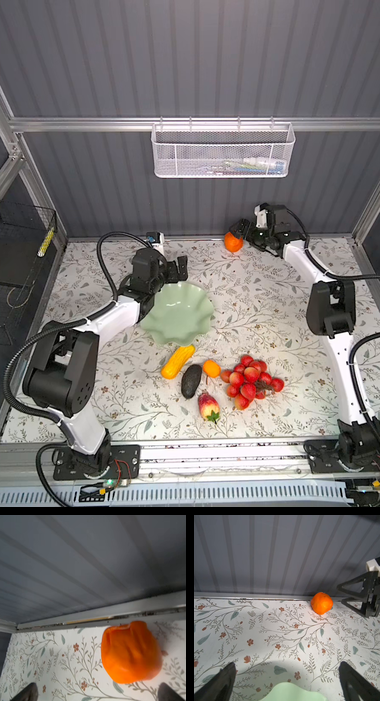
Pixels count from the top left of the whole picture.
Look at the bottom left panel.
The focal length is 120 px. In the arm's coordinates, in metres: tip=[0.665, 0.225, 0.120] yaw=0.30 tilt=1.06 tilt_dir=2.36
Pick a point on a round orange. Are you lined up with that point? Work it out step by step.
Round orange: at (130, 652)
Going straight down, the gripper lands at: (147, 684)
Offset right in the picture ≈ 0.012 m (measured parallel to the ground, though from here the point appears left of the landing spot)
Offset up in the picture ≈ 0.030 m
Picture right, in the arm's axes = (cos(yaw), sin(yaw)) = (cos(0.30), sin(0.30)) = (0.955, 0.296)
Picture up, in the arm's axes = (-sin(yaw), cos(yaw)) = (-0.296, 0.955)
Move = offset right · picture right + offset up · picture up = 0.012 · (0.955, 0.296) + 0.030 · (-0.296, 0.955) = (0.003, 0.032) m
New position = tip + move = (0.665, 0.225) + (0.003, 0.032) = (0.668, 0.257) m
Distance to move = √(0.003² + 0.032²) = 0.032 m
Lined up (within 0.02 m)? 0.032 ≥ 0.02, so no
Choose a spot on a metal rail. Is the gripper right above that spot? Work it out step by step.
Metal rail: at (177, 606)
Going straight down, the gripper lands at: (147, 684)
Offset right in the picture ≈ 0.055 m
Offset up in the picture ≈ 0.096 m
Picture right, in the arm's axes = (cos(yaw), sin(yaw)) = (cos(0.30), sin(0.30)) = (0.955, 0.296)
Picture up, in the arm's axes = (-sin(yaw), cos(yaw)) = (-0.296, 0.955)
Move = offset right · picture right + offset up · picture up = 0.055 · (0.955, 0.296) + 0.096 · (-0.296, 0.955) = (0.024, 0.108) m
New position = tip + move = (0.665, 0.225) + (0.024, 0.108) = (0.689, 0.333) m
Distance to move = √(0.024² + 0.108²) = 0.111 m
Lined up (within 0.02 m)? 0.111 ≥ 0.02, so no
